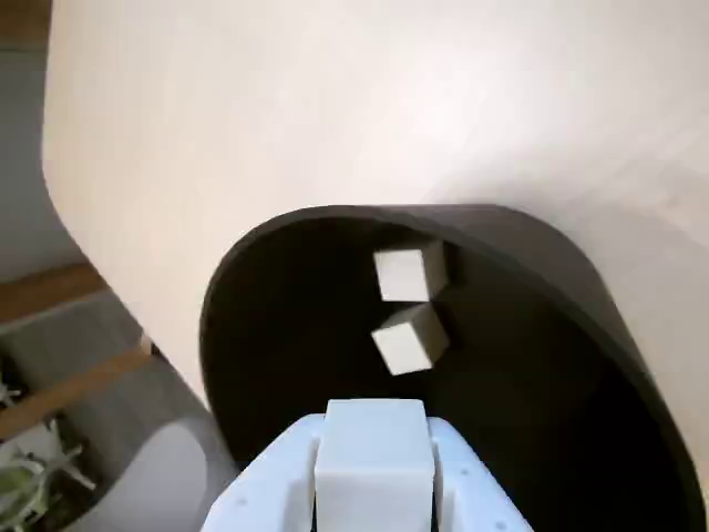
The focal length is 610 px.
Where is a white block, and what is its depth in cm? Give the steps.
Position in the image: (412, 338)
Endpoints: (382, 356), (441, 326)
Apparent size = √((441 − 382)² + (356 − 326)²) = 66 px
Actual size ≈ 2.5 cm
Depth = focal length × actual size / apparent size = 610 × 2.5 / 66 = 23.1 cm
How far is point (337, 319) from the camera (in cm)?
22.0
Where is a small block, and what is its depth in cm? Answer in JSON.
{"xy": [412, 274], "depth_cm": 20.4}
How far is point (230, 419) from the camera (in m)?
0.17
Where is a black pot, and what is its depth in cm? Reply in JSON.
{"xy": [562, 379], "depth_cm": 20.7}
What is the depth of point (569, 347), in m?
0.20
